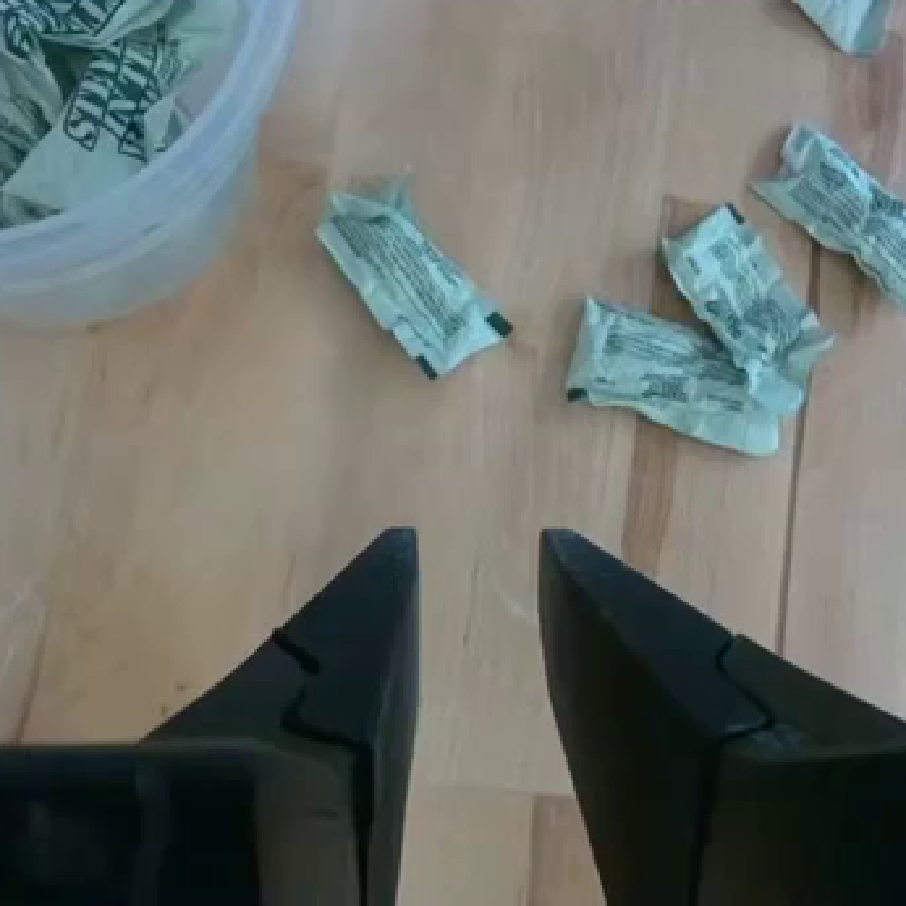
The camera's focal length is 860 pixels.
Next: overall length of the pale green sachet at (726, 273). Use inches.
Approximately 2.0 inches.
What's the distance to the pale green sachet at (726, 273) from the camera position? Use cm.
Approximately 22.0 centimeters.
